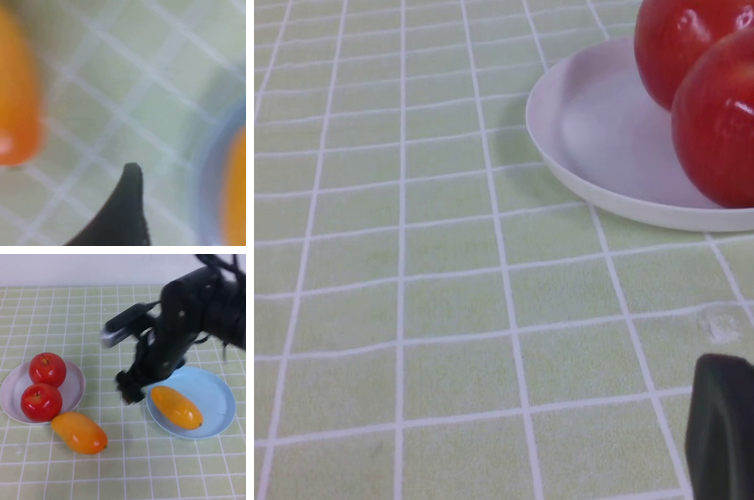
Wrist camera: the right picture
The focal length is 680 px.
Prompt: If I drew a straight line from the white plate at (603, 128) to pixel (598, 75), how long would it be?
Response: Close to 5.3 centimeters.

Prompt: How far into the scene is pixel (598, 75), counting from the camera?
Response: 43.0 centimeters, roughly.

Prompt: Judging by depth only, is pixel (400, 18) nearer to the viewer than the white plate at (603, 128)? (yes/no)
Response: no

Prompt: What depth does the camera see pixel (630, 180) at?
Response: 35.7 centimeters, roughly.

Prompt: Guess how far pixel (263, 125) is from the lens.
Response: 44.2 centimeters.

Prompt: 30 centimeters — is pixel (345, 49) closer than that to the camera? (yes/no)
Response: no

